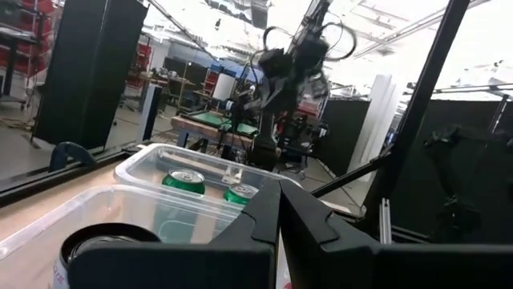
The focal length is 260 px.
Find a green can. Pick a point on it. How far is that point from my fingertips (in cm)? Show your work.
Where the fingertips would meet: at (282, 192), depth ~ 11.0 cm
Green can: at (186, 180), depth ~ 35.5 cm
Forward = object depth - fingertip depth = 35.5 - 11.0 = 24.5 cm
Right of the fingertips ~ -10.8 cm
Down from the fingertips ~ 2.7 cm
Straight-line distance = sqrt(forward**2 + right**2 + down**2) = sqrt(24.5**2 + (-10.8)**2 + 2.7**2) = 26.9 cm
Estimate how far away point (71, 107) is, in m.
2.734
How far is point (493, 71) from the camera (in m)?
3.968
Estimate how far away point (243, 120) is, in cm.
204.1
